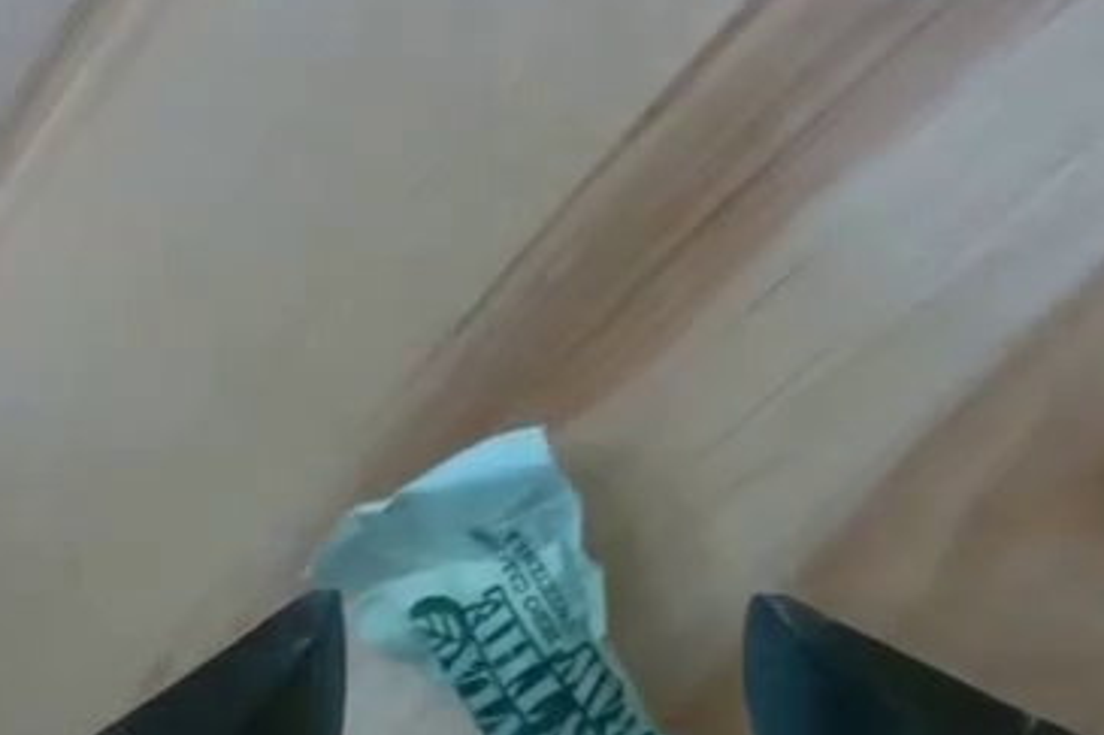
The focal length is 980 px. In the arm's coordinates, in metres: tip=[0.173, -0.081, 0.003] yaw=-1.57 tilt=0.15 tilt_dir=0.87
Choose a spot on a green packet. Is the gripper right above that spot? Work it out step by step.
Green packet: pixel (467, 576)
Where the gripper would land: (550, 619)
Error right in the picture ~ -0.010 m
Error up in the picture ~ 0.004 m
Picture right, in the arm's axes = (cos(yaw), sin(yaw)) = (cos(-1.57), sin(-1.57)) = (0.001, -1.000)
Picture up, in the arm's axes = (-sin(yaw), cos(yaw)) = (1.000, 0.001)
Move = error right * picture right + error up * picture up = -0.010 * (0.001, -1.000) + 0.004 * (1.000, 0.001) = (0.004, 0.010) m
New position = tip + move = (0.173, -0.081) + (0.004, 0.010) = (0.177, -0.071) m
Length of the move = sqrt(0.004**2 + 0.010**2) = 0.011 m
Lined up (within 0.02 m)? 0.011 < 0.02, so yes
